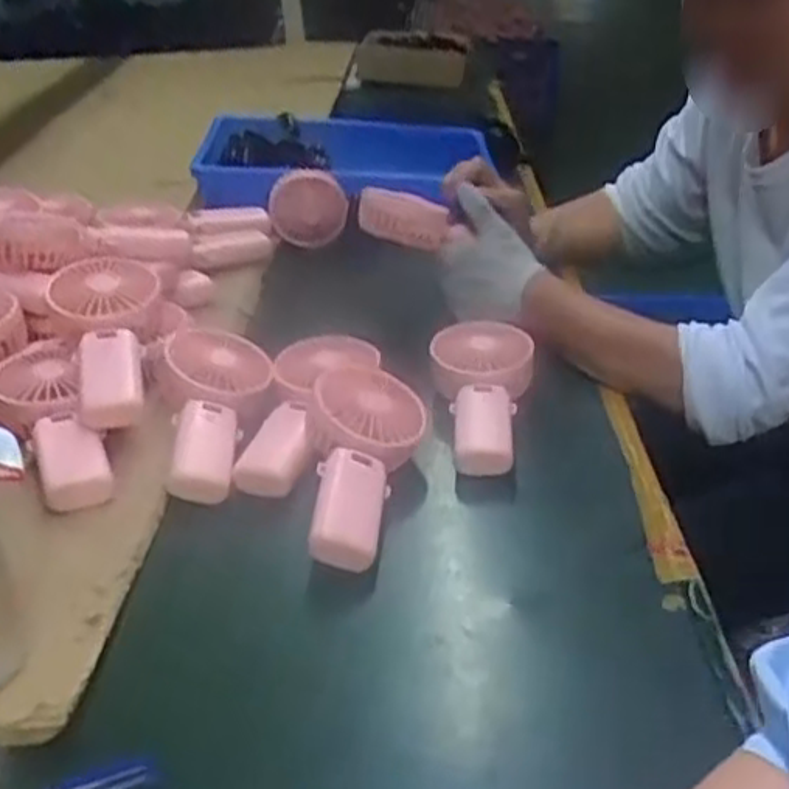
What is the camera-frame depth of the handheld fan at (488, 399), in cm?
80.9
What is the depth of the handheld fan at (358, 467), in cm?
70.3
